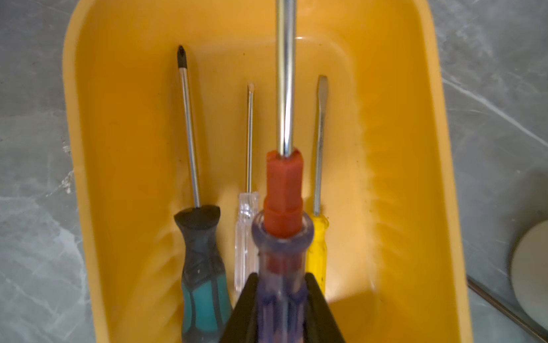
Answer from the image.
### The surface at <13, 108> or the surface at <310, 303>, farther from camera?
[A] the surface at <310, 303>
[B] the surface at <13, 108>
B

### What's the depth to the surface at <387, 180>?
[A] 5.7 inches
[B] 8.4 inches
A

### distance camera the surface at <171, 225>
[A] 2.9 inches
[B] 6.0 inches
B

